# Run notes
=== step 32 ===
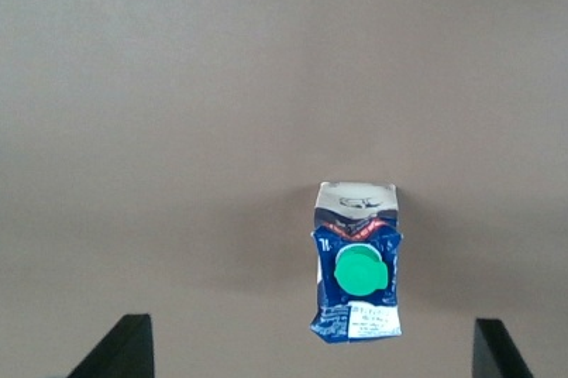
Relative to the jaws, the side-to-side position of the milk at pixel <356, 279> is 15 millimeters to the right.
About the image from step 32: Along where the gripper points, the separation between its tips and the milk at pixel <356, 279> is 193 millimeters.
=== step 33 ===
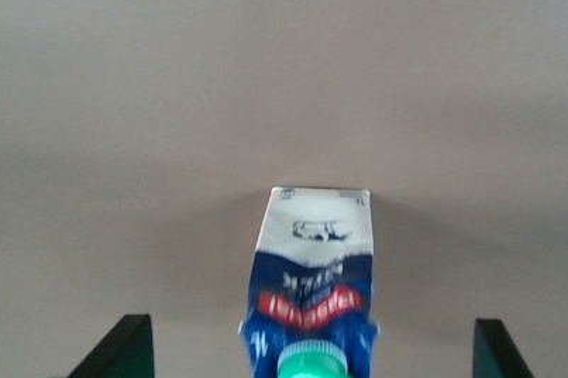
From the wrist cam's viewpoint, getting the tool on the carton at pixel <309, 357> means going down.
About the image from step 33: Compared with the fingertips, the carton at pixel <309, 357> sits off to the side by 8 millimeters to the left.
